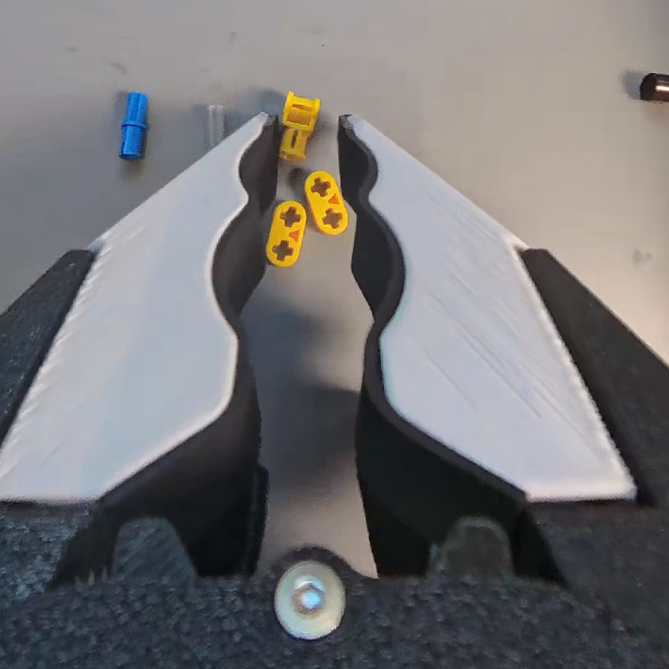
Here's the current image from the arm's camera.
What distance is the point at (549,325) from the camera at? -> 8.5 centimetres.
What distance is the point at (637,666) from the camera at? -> 5.6 centimetres.
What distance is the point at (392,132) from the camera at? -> 15.3 centimetres.
